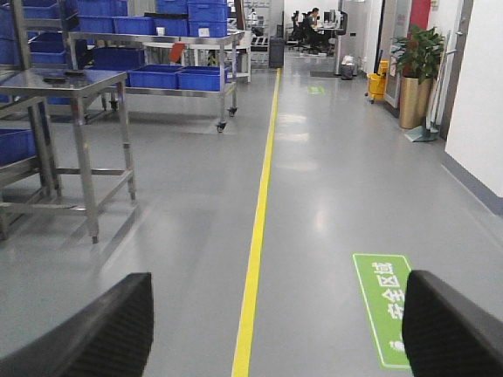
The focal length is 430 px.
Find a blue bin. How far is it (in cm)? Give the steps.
Location: (134, 25)
Endpoints: (114, 25), (154, 25)
Size in pixels = 154 - 114 = 40 px
Actual size ≈ 36.5 cm
Depth = focal length × actual size / size in pixels = 430 × 36.5 / 40 = 392.4 cm
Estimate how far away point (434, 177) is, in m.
3.30
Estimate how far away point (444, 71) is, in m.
4.19
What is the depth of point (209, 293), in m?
1.84
